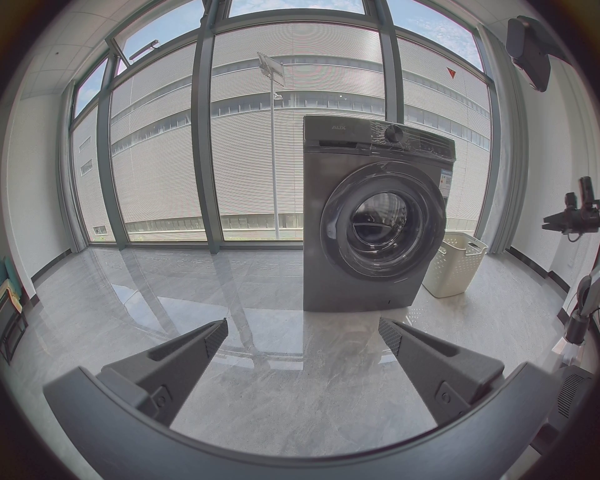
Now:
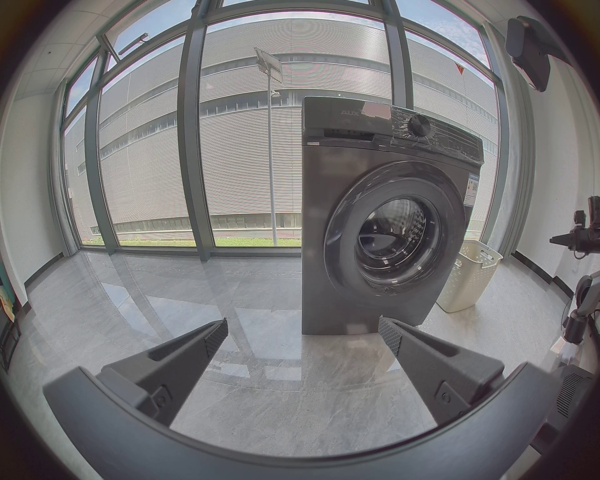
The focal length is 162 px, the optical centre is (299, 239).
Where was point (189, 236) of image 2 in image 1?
[195, 234]
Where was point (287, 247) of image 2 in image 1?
[290, 241]
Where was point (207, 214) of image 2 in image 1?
[217, 210]
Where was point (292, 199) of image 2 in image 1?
[294, 197]
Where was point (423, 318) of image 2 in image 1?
[412, 299]
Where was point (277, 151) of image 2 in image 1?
[280, 151]
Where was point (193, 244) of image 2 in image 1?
[203, 238]
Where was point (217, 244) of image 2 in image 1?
[225, 238]
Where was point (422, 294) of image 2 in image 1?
[409, 278]
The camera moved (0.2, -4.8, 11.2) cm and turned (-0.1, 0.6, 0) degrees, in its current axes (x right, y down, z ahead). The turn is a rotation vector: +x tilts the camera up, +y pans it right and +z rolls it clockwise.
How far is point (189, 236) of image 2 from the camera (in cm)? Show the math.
Match in image 1: (195, 234)
Lens distortion: too large to triangulate
Depth ≈ 128.3 cm
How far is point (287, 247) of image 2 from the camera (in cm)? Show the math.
Match in image 1: (290, 241)
Lens distortion: small
Corrected for the turn = (290, 241) rotated by (0.1, -0.6, 0) degrees = (288, 241)
Parallax in y = 241 − 247 = -6 px, too small to triangulate
Depth ≈ 132.8 cm
